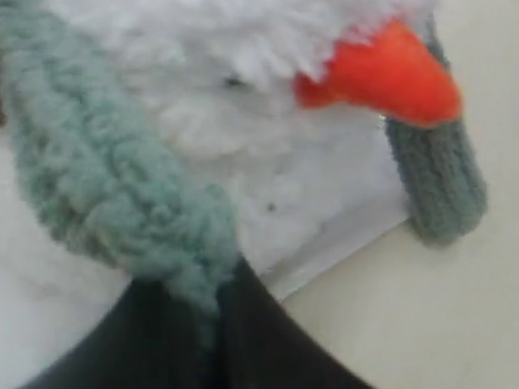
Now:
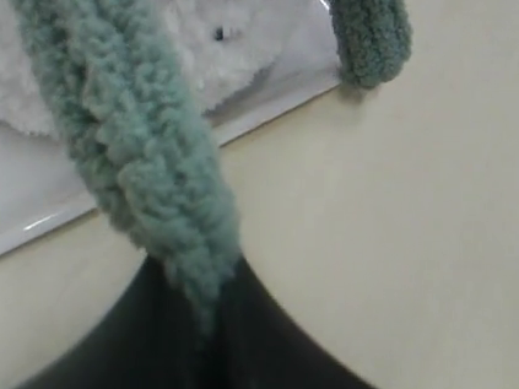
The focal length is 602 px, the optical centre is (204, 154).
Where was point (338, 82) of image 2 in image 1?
[411, 229]
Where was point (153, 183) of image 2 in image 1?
moved
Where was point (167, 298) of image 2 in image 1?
on the gripper
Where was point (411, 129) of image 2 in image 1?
[495, 279]
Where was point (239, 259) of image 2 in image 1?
on the gripper
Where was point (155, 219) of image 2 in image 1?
moved
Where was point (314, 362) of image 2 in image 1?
on the gripper
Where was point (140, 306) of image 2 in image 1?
on the gripper
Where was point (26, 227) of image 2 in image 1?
out of view
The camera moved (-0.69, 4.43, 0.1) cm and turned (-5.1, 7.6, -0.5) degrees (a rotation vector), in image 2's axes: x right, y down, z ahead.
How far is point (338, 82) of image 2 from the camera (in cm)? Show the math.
In image 1: (411, 229)
Lens distortion: small
Corrected for the turn = (411, 229) rotated by (5.1, -7.6, 0.5) degrees = (324, 175)
Shift in y = 175 - 82 = 93 px
Pixels from centre = 175 - 154 = 21 px
Depth = (focal length * move down - pixels from centre * move ahead) / shift = (602 * 4.43 - 21 * 0.1) / 93 = (2666.86 - 2.1) / 93 = 2664.76 / 93 = 28.7 cm
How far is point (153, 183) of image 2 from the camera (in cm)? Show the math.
In image 1: it moved, so can't triangulate
Depth ~ 10.3 cm
